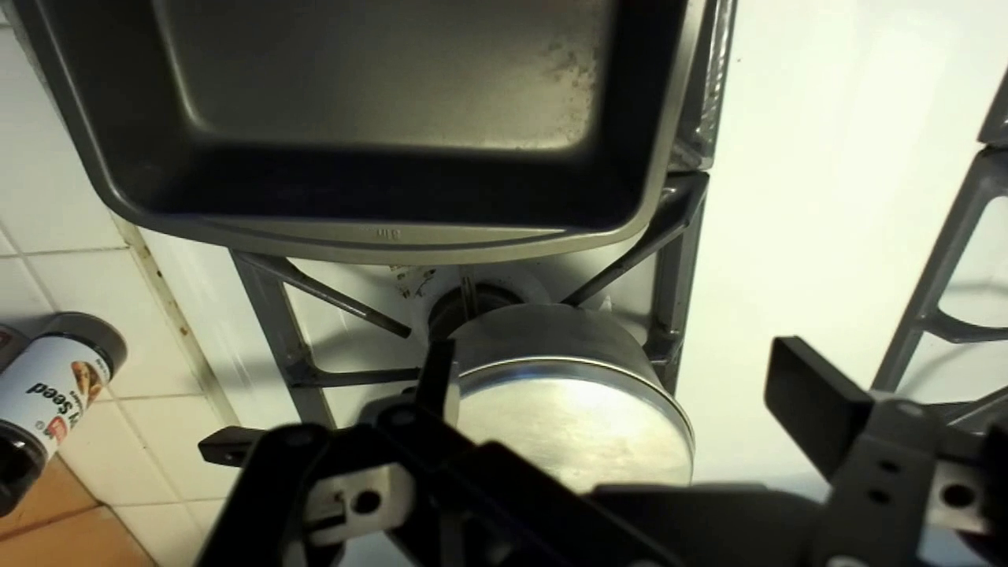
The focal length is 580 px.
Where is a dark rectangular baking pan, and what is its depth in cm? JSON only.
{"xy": [376, 131], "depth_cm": 26.3}
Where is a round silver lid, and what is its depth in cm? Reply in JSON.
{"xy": [579, 416], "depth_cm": 27.4}
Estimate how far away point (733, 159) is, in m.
0.307
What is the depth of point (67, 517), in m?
0.401
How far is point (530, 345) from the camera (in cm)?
28.1
